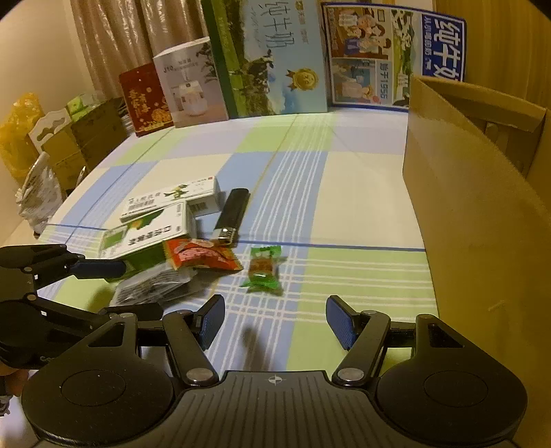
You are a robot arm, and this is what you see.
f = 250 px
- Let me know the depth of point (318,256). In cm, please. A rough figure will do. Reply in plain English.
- It's 23 centimeters away.
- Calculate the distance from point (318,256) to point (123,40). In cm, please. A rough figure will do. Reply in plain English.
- Close to 180 centimeters.
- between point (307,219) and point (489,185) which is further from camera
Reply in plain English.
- Looks like point (307,219).
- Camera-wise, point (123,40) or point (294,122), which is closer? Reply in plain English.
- Point (294,122).
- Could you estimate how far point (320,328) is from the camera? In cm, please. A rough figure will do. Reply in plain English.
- Looks like 18 centimeters.
